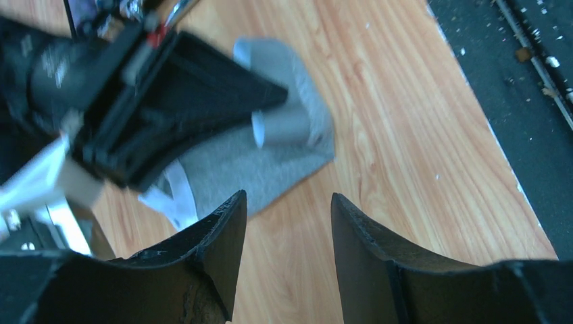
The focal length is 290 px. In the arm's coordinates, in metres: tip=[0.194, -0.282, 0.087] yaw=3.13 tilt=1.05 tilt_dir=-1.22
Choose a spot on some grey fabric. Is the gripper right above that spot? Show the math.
Grey fabric: pixel (228, 165)
Spot straight below the gripper: (343, 194)
Gap right in the picture ≈ -0.094 m
Gap up in the picture ≈ 0.022 m
Picture right, in the arm's axes = (cos(yaw), sin(yaw)) = (cos(3.13), sin(3.13)) = (-1.000, 0.012)
Picture up, in the arm's axes = (-sin(yaw), cos(yaw)) = (-0.012, -1.000)
Move = gap right × picture right + gap up × picture up = -0.094 × (-1.000, 0.012) + 0.022 × (-0.012, -1.000) = (0.094, -0.023) m
Target = tip + move = (0.194, -0.282) + (0.094, -0.023) = (0.288, -0.305) m
Length of the move = √(0.094² + (-0.023)²) = 0.097 m
Lined up (within 0.02 m)? 0.097 ≥ 0.02, so no
